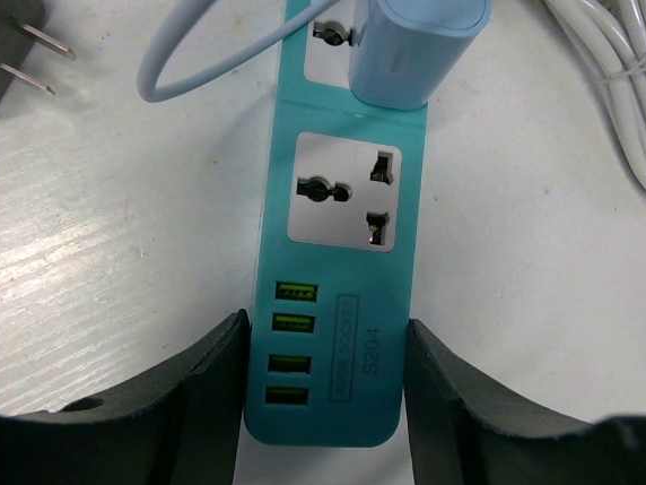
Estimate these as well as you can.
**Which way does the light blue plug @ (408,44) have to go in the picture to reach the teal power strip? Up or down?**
Down.

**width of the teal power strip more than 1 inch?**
Yep.

